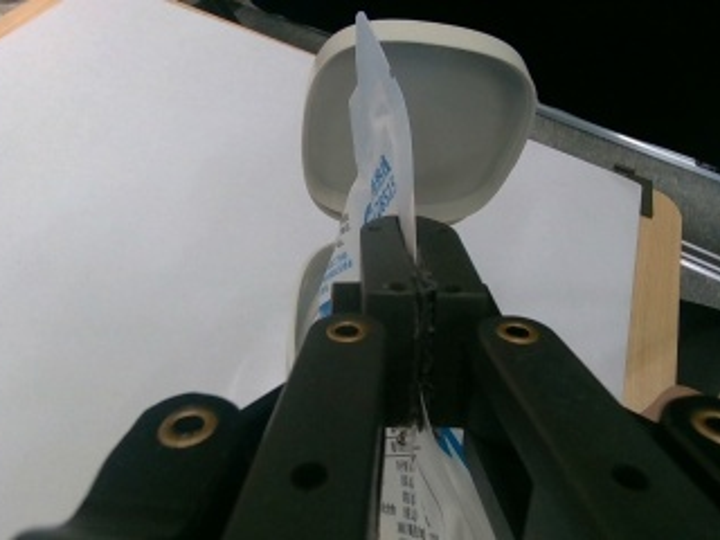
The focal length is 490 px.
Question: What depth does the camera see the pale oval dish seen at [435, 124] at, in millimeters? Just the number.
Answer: 164

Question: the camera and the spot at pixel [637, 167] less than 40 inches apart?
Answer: nope

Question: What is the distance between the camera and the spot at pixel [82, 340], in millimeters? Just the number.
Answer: 261

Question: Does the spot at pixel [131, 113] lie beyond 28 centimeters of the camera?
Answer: yep

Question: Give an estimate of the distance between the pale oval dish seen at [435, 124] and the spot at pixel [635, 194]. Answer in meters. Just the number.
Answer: 0.296

